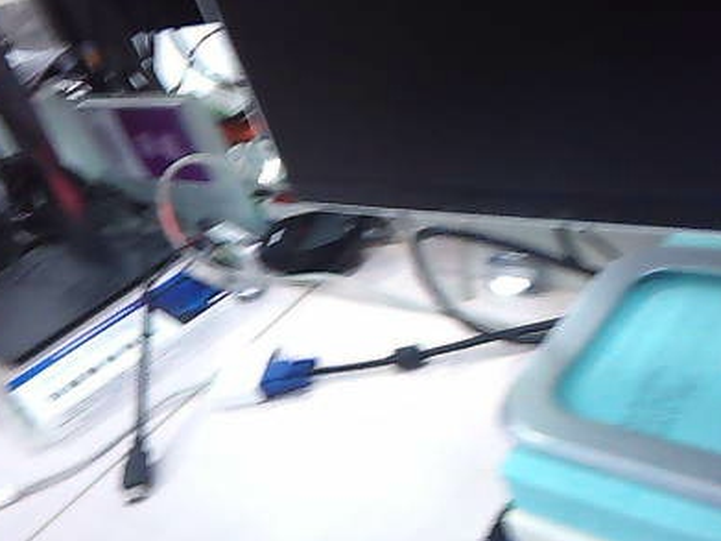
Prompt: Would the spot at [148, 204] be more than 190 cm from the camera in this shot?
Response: nope

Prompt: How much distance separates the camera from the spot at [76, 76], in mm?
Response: 1033 mm

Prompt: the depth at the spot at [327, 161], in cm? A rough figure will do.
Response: 39 cm

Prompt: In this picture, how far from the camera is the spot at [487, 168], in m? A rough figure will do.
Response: 0.33 m

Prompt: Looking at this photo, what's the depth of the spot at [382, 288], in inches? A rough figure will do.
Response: 27 in

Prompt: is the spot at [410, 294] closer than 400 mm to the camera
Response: nope

